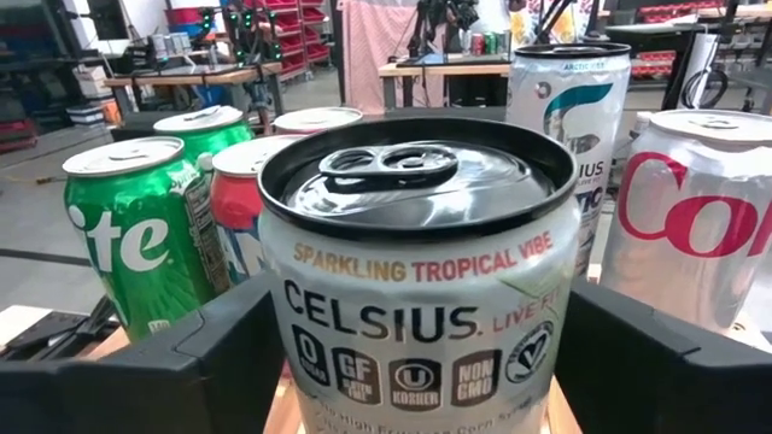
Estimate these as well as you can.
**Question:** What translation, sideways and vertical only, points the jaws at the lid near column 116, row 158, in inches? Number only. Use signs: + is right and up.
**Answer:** -5.5, 0.6

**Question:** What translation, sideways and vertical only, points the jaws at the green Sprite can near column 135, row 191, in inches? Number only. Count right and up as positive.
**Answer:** -4.9, 0.1

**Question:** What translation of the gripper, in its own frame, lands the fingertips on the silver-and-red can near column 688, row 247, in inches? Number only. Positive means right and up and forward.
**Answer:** 5.1, -0.8, 2.6

